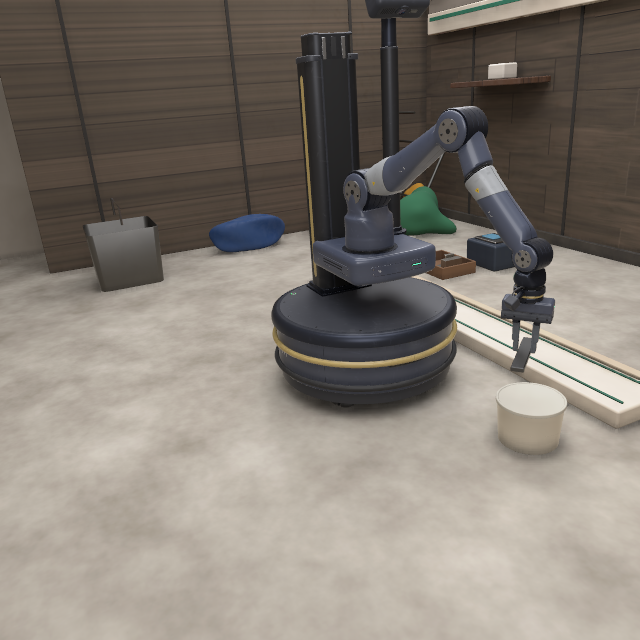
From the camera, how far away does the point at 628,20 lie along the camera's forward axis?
8.321ft

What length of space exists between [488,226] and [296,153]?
1.33m

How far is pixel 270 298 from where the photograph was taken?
2.66 meters

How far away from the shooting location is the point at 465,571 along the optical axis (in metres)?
1.09

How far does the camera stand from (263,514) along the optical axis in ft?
4.21

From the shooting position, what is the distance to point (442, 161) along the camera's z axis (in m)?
3.96

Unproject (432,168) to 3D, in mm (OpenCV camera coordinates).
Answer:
(807, -1086, 4078)

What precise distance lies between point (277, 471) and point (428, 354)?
53.4cm

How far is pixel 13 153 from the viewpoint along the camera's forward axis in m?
3.60

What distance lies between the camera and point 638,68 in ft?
8.34

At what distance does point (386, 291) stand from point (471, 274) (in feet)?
3.52

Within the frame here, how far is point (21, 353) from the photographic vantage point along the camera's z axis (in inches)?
88.47

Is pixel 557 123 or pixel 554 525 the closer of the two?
pixel 554 525

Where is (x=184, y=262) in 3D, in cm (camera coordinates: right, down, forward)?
(-80.3, -34.1, 336.9)

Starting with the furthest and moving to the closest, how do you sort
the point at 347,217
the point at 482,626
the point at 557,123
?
the point at 557,123 > the point at 347,217 > the point at 482,626

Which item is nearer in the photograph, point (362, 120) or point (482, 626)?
point (482, 626)

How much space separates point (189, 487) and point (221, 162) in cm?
258.2

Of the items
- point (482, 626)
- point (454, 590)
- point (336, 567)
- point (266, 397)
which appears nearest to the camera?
point (482, 626)

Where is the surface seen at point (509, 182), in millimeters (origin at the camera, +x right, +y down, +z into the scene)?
(1138, -826, 3415)

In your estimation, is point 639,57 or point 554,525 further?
point 639,57

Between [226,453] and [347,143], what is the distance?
982 millimetres

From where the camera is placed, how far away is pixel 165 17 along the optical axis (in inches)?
124.82

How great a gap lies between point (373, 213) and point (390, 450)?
656 mm
